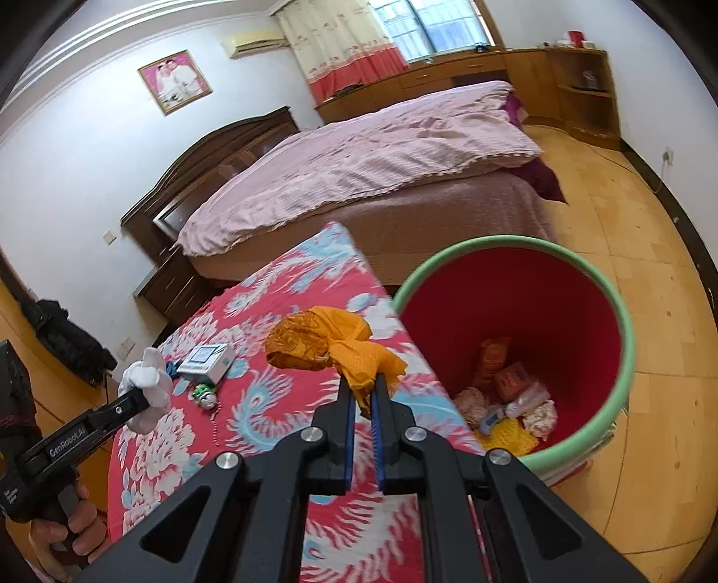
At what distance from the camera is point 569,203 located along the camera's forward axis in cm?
97.0

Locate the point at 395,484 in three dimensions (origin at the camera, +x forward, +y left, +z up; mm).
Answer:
(66, -10, -49)

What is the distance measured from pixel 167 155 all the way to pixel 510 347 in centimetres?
252.1

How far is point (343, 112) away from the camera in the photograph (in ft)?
8.734

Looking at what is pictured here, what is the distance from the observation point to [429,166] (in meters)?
0.594

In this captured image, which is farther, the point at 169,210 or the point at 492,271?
the point at 169,210

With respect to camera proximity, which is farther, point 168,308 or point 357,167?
point 168,308

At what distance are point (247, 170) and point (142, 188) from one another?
888mm

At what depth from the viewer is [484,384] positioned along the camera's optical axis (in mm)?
400

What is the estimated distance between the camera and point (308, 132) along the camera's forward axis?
2202 mm

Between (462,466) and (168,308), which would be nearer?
(462,466)

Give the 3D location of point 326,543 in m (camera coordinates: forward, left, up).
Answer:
(0.130, 0.021, -0.149)

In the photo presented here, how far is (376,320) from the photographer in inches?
9.66

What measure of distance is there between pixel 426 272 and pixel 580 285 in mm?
174

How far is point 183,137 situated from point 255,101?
0.939 metres

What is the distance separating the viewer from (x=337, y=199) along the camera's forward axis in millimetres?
767

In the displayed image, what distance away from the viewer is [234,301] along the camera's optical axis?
411 millimetres

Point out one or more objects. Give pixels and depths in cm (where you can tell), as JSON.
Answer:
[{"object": "bin", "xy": [624, 323]}, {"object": "orange wrapper", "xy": [332, 345], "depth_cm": 12.9}]
